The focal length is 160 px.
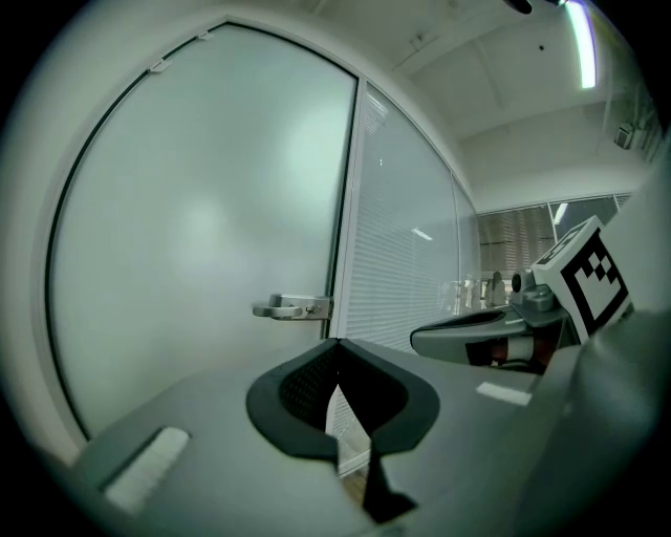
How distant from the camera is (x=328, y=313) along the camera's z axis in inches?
17.85

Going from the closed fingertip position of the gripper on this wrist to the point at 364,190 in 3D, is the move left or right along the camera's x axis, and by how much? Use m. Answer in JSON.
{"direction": "right", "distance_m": 0.094}

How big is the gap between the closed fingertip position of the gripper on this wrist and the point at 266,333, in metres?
0.343

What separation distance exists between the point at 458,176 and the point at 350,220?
5.734 feet

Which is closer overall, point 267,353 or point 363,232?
point 267,353

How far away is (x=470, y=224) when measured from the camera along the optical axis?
4.847ft

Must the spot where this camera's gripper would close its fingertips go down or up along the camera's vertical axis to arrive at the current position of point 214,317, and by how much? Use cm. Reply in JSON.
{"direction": "down", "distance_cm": 6.5}

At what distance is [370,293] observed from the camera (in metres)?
0.542

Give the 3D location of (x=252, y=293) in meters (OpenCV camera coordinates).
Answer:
(-0.206, 0.066, 0.359)

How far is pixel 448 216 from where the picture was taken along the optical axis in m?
1.039

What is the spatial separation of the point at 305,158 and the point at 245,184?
210 millimetres

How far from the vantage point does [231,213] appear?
334mm

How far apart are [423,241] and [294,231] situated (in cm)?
67.0

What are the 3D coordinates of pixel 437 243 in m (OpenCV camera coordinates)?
(0.629, -0.140, 0.881)

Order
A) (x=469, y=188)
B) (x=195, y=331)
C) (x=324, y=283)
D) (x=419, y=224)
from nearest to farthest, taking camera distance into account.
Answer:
1. (x=195, y=331)
2. (x=324, y=283)
3. (x=419, y=224)
4. (x=469, y=188)

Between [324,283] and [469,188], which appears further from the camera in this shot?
[469,188]

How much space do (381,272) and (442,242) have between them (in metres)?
0.677

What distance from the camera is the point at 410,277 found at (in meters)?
0.690

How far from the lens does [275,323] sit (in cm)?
38.6

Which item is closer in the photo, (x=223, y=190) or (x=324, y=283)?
(x=223, y=190)

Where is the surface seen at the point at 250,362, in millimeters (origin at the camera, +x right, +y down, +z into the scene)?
(-222, 248, 341)

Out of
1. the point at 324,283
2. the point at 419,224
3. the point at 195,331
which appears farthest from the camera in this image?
the point at 419,224

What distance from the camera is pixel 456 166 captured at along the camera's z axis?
1.337 metres

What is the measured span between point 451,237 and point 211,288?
1406 millimetres

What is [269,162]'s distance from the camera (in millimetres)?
385

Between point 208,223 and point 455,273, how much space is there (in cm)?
145.7

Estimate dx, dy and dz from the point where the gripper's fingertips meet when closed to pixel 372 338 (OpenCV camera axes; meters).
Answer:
(0.127, 0.214, 0.441)
